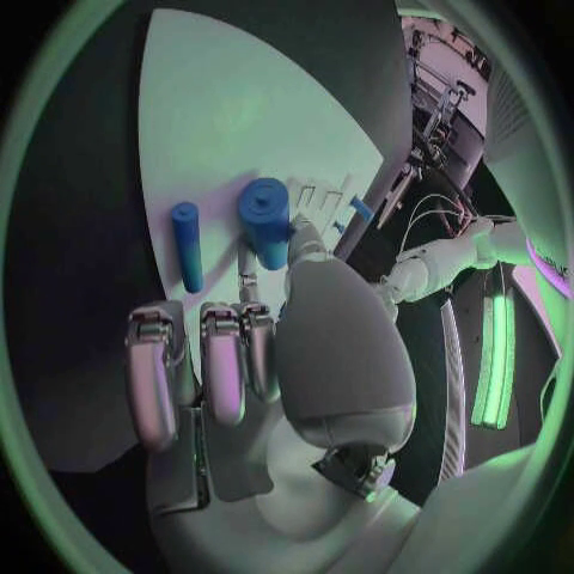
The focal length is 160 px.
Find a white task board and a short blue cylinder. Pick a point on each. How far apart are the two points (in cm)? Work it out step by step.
White task board: at (220, 110), depth ≈ 5.7 cm
Short blue cylinder: at (184, 215), depth ≈ 6.8 cm
Offset across the image ≈ 4.4 cm
Depth offset = 6.8 − 5.7 = 1.1 cm
Total distance = √(offset across the image² + depth offset²) = √(4.4² + 1.1²) = 4.5 cm
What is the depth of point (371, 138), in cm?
17.8
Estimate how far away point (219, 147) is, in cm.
7.0
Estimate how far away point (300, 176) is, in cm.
13.1
